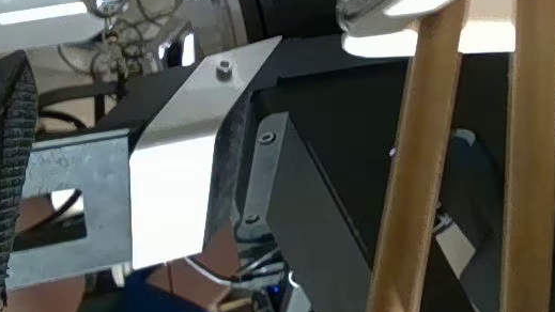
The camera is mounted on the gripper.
Tell me the distance from the viewpoint to pixel (367, 73). Tell me briefly. Its depth is about 443 millimeters.
I want to know how far pixel (262, 133) is from the camera. Tell me briefly. That's 429 millimeters.
Compute the depth of pixel (178, 162) in camera coordinates. Tell me briefly. The depth is 414 millimeters.
So how far is pixel (172, 249) from pixel (202, 114)? Tell me briefly. Approximately 124 millimeters.
Pixel (202, 114) is how far from the camera? Tell me briefly. Looks like 407 millimeters.
What's the depth to pixel (341, 303)? Tell me briefly. Estimated at 417 millimeters.
